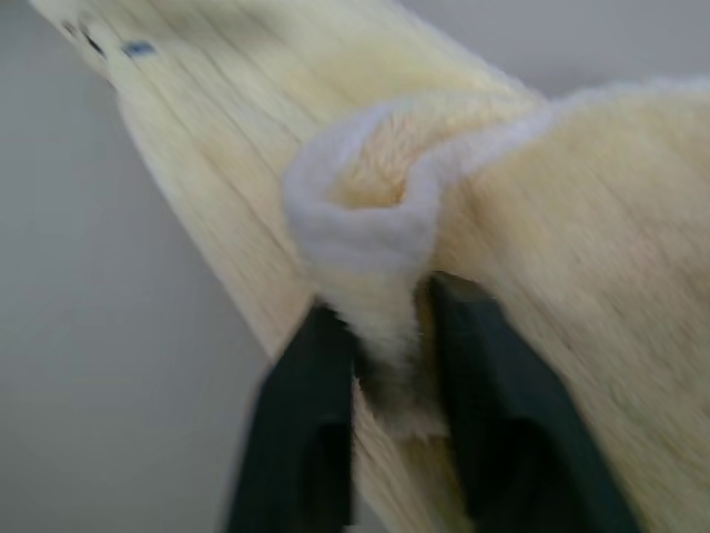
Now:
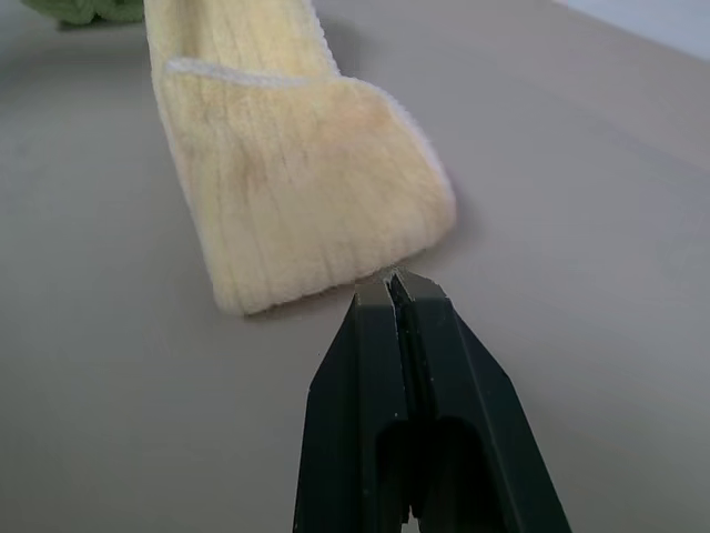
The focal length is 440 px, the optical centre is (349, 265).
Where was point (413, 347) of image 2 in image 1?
on the gripper
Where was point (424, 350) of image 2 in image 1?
on the gripper
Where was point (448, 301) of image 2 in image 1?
on the gripper
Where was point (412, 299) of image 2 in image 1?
on the gripper
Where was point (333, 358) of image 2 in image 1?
on the gripper
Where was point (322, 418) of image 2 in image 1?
on the gripper
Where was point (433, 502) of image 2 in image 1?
on the gripper
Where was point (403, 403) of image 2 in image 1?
on the gripper
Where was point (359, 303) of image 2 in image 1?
on the gripper
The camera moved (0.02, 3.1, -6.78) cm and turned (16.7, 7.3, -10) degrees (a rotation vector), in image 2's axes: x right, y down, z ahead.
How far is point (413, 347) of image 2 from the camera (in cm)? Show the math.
Match in image 1: it moves with the camera, so can't triangulate
Depth ≈ 6.8 cm
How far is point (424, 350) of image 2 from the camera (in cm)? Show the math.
Match in image 1: it moves with the camera, so can't triangulate
Depth ≈ 6.5 cm
